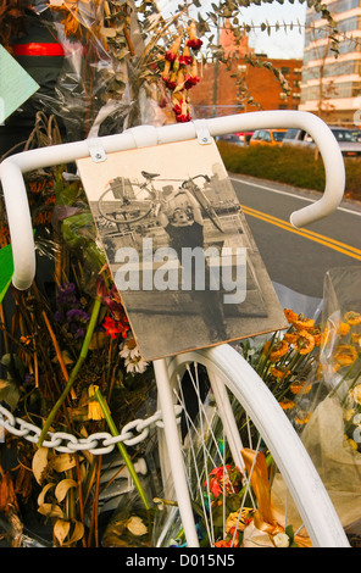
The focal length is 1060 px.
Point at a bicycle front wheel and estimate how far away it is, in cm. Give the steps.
Pixel: (235, 460)
Edge pixels: (175, 357), (299, 545)
Apparent size = √((299 - 175)² + (545 - 357)²) = 225 px
True size ≈ 33.0 cm
Distance from the camera = focal length × true size / apparent size = 1060 × 33.0 / 225 = 155.5 cm
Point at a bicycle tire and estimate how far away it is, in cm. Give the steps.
Pixel: (267, 430)
Edge pixels: (160, 362), (331, 545)
Apparent size = √((331 - 160)² + (545 - 362)²) = 250 px
True size ≈ 30.3 cm
Distance from the camera = focal length × true size / apparent size = 1060 × 30.3 / 250 = 128.5 cm
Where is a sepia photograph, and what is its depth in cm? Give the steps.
Pixel: (179, 248)
Edge pixels: (128, 153), (228, 340)
Apparent size = √((228 - 128)² + (340 - 153)²) = 212 px
True size ≈ 29.0 cm
Distance from the camera = focal length × true size / apparent size = 1060 × 29.0 / 212 = 145.0 cm
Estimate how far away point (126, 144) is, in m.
1.470
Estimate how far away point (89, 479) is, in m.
1.893
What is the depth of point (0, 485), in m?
1.972
